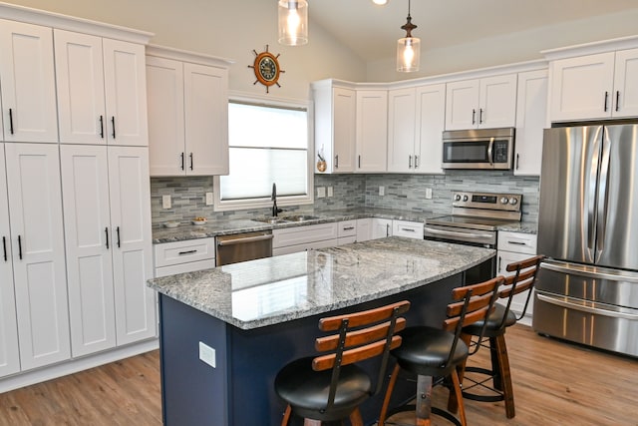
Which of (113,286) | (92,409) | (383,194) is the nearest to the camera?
(92,409)

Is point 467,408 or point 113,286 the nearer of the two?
point 467,408

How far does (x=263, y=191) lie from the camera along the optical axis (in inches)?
197

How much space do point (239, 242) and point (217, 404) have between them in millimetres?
2169

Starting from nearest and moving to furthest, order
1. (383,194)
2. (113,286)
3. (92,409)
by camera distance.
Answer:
(92,409), (113,286), (383,194)

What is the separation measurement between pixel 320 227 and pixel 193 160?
4.91 feet

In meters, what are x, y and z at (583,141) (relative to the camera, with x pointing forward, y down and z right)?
(3.56, -0.56, 2.08)

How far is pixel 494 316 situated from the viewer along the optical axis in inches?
100

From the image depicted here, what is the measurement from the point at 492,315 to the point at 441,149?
273cm

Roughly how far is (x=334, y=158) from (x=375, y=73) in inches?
59.1

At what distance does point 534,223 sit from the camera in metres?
4.43

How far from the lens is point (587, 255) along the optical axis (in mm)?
3621

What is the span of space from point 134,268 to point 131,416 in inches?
44.6

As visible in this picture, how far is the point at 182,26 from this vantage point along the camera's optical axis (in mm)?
4180

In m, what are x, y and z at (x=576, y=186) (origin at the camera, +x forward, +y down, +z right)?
(3.62, -0.21, 2.06)

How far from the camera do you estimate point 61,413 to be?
107 inches

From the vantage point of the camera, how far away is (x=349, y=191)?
19.4ft

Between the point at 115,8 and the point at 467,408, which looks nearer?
the point at 467,408

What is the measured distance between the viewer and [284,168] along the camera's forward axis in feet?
17.0

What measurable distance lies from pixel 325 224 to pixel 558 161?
2.26 m

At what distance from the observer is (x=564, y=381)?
3127 millimetres

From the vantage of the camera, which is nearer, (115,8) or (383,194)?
(115,8)

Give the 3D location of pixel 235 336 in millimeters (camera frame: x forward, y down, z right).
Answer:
(1835, 500, -337)
